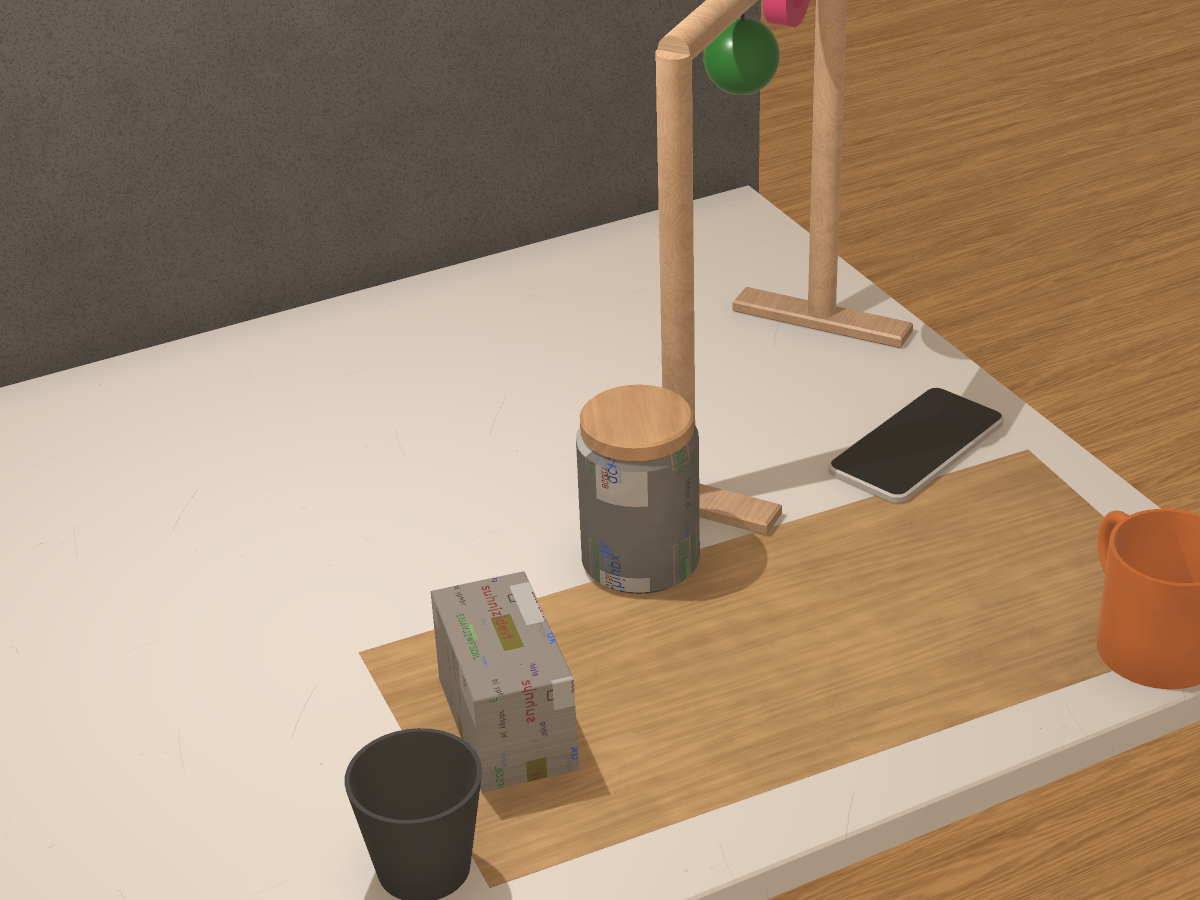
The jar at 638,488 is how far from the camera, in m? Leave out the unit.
1.48
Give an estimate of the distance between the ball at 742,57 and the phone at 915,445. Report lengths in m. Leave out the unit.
0.36
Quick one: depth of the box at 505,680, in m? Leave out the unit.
1.34
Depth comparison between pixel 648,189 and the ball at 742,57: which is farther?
pixel 648,189
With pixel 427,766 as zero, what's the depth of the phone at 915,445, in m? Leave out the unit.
0.36
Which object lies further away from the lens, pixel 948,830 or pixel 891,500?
pixel 948,830
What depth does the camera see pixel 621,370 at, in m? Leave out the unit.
1.80
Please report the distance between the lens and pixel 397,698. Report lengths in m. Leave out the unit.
1.45
